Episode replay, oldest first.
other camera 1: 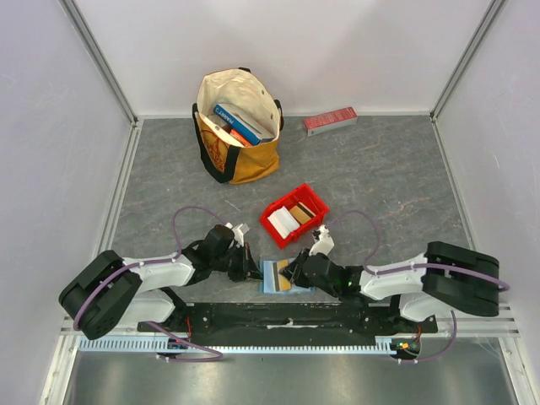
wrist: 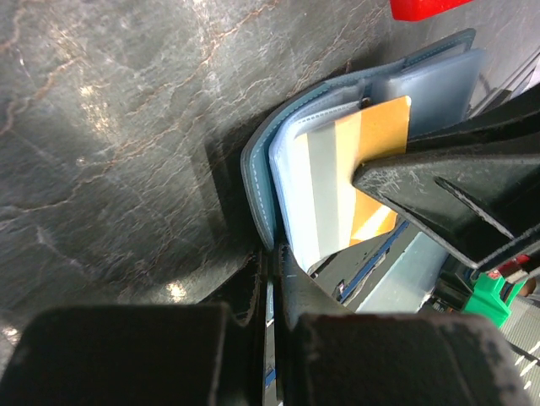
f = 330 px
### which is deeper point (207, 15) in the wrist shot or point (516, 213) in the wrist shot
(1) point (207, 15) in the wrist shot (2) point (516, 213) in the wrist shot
(2) point (516, 213) in the wrist shot

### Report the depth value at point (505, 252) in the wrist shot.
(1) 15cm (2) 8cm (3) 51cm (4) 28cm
(1) 15cm

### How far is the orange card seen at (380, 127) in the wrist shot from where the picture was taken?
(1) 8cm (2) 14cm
(2) 14cm

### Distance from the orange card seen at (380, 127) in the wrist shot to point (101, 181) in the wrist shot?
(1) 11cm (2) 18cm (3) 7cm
(1) 11cm

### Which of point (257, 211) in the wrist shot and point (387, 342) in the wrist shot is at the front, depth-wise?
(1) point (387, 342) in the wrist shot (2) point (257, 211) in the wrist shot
(1) point (387, 342) in the wrist shot

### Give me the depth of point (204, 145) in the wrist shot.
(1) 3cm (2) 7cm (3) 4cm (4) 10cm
(4) 10cm

